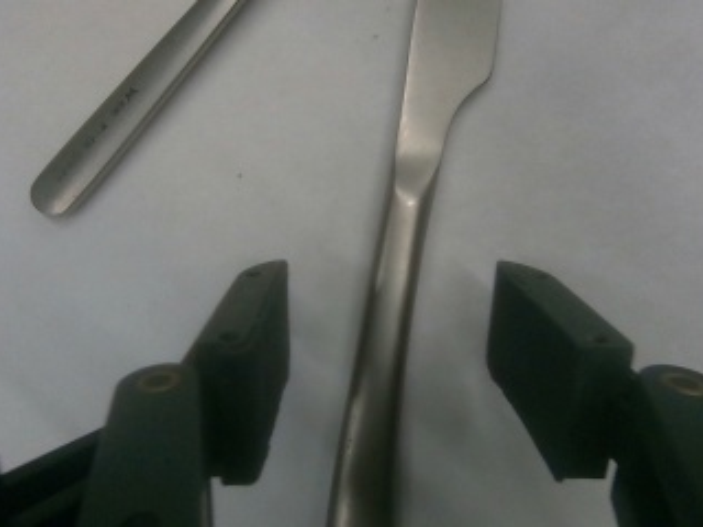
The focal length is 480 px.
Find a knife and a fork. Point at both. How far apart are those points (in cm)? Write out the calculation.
Knife: pixel (398, 273), depth ~ 11.7 cm
Fork: pixel (128, 117), depth ~ 12.1 cm
Difference across the image ~ 7.9 cm
Depth difference = 12.1 - 11.7 = 0.4 cm
Distance = sqrt(difference across the image**2 + depth difference**2) = sqrt(7.9**2 + 0.4**2) = 7.9 cm
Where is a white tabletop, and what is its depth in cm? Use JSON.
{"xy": [651, 132], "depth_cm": 11.6}
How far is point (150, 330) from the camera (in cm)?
11.9
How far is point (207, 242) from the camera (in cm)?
12.0
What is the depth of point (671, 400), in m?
0.06
